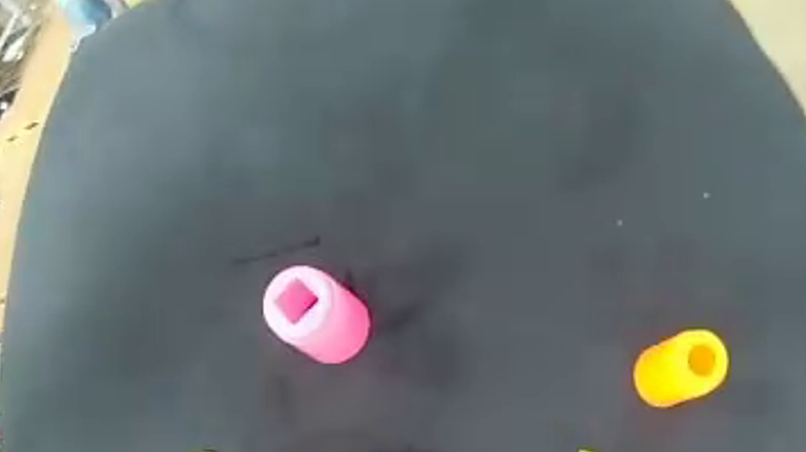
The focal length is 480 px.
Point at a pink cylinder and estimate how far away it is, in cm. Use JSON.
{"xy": [312, 310], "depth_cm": 22.6}
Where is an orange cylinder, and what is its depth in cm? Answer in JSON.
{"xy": [679, 366], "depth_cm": 17.4}
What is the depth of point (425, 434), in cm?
23.1
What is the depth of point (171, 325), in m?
0.278
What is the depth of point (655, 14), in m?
0.274
